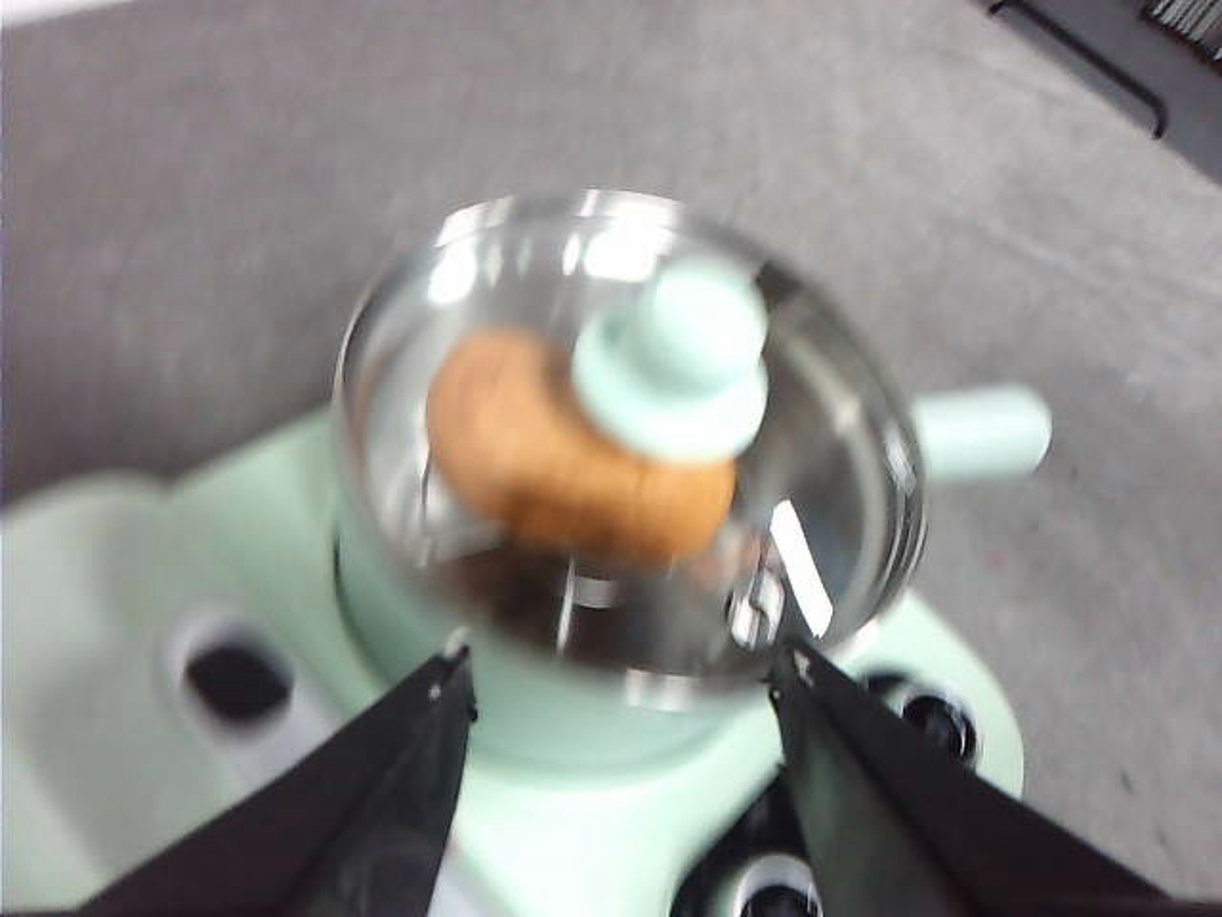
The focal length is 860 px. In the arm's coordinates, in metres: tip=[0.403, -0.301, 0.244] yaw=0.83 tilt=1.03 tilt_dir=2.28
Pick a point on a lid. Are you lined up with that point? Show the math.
Lid: at (631, 430)
Where the gripper would land if lowered vertically: (516, 899)
Gap right in the image ≈ 0.008 m
Gap up in the image ≈ 0.075 m
Image right, in the arm's axes = (cos(yaw), sin(yaw)) = (cos(0.83), sin(0.83)) = (0.675, 0.738)
Image up, in the arm's axes = (-sin(yaw), cos(yaw)) = (-0.738, 0.675)
Move = gap right · image right + gap up · image up = 0.008 · (0.675, 0.738) + 0.075 · (-0.738, 0.675) = (-0.050, 0.057) m
Target = tip + move = (0.403, -0.301) + (-0.050, 0.057) = (0.353, -0.244) m
Length of the move = √((-0.050)² + 0.057²) = 0.076 m
Lined up (within 0.02 m)? 0.076 ≥ 0.02, so no
